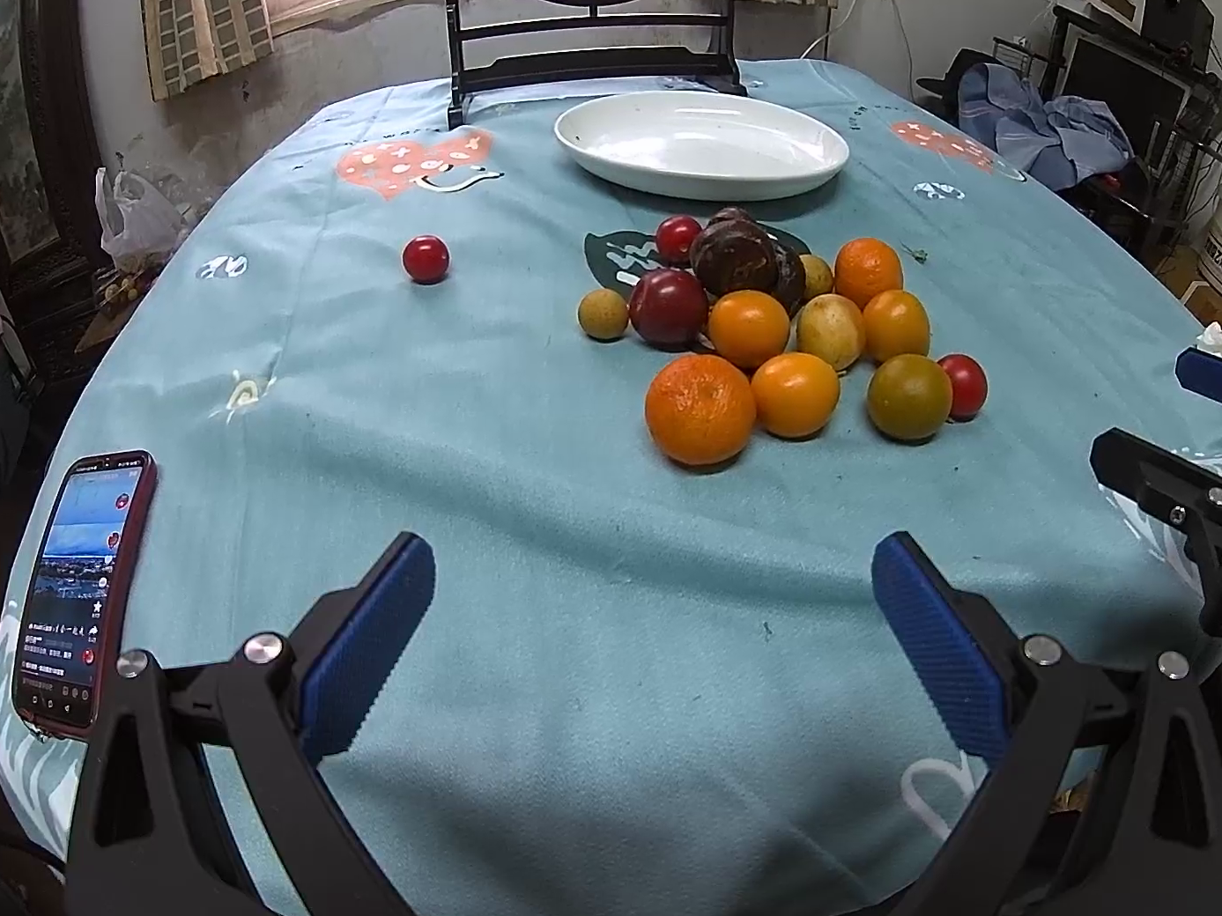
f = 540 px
The smooth orange fruit at pixel [697, 400]: how wide? In centimetres, please. A rough figure will do.
Answer:
4 cm
I'd like to know the distance between the white plate at pixel [692, 145] and the light blue cloth at pixel [648, 730]. In centimetres, please. A rough figure will do.
Answer:
47 cm
